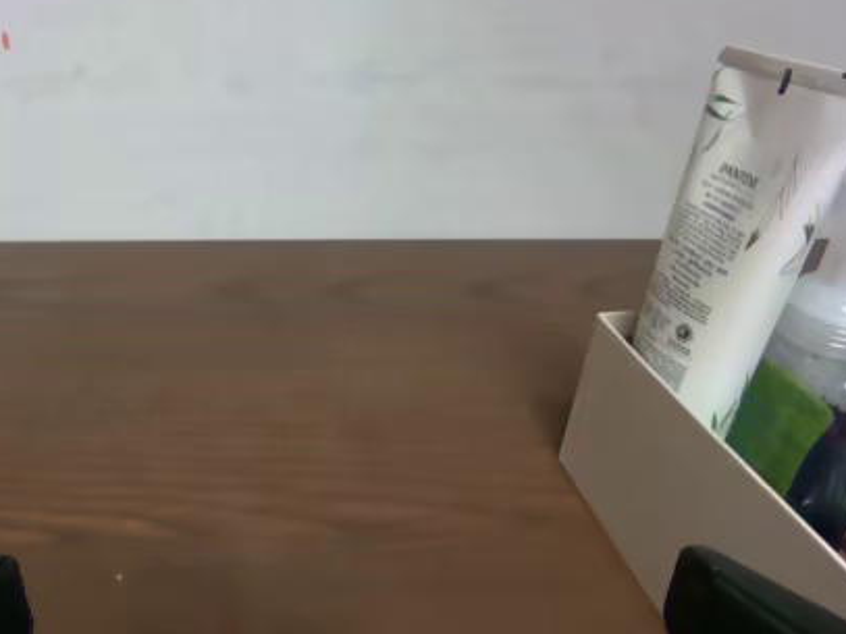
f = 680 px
Does the Pantene tube near (790, 109) appear on the left or right relative to the tool tip?
Answer: right
would 30 cm of forward travel leave the gripper short of the Pantene tube near (790, 109)
Answer: No
